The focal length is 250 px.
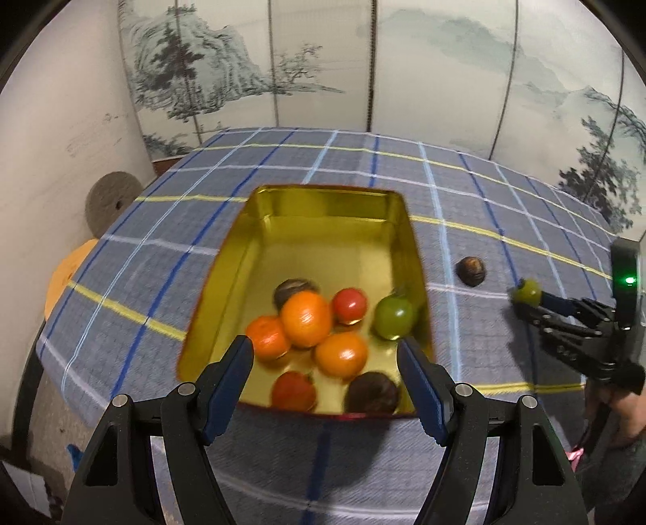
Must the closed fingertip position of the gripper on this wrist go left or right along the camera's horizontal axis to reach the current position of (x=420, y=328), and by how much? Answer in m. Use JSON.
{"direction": "right", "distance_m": 0.077}

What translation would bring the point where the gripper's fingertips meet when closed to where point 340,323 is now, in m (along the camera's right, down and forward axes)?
(0.015, 0.010, 0.089)

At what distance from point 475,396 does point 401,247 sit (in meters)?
0.22

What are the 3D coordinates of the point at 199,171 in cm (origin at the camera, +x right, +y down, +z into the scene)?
(-25.4, -20.8, 43.1)

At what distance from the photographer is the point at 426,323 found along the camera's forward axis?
6.74 inches

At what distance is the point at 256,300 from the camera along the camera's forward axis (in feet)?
0.78

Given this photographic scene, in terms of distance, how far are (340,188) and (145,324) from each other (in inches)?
10.73

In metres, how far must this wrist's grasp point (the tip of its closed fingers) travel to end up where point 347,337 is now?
0.05

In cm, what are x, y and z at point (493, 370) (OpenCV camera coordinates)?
(16.0, 9.2, 18.0)

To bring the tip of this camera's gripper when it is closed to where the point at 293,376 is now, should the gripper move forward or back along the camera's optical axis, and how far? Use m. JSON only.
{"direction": "forward", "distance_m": 0.032}

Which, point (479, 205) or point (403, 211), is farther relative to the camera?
point (479, 205)

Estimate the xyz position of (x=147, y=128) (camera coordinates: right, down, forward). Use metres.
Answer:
(-1.140, -0.937, 1.099)

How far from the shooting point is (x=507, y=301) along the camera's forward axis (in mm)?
228

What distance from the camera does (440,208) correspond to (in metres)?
0.34

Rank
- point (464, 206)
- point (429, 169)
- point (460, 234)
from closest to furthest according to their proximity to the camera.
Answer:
point (460, 234) < point (464, 206) < point (429, 169)

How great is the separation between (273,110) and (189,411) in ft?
4.11

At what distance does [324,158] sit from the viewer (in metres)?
0.44

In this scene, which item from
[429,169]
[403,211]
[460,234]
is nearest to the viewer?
[403,211]

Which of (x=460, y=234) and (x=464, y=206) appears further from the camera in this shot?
(x=464, y=206)

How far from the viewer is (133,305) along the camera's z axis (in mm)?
230

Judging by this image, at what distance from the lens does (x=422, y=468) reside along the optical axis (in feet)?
0.44

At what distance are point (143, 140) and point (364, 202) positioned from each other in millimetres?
1757

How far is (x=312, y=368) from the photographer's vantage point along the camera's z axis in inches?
7.63

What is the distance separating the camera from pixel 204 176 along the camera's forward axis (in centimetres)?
41.4

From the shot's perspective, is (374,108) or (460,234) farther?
(374,108)

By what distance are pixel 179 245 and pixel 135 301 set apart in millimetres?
97

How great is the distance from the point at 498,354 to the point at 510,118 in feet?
3.02
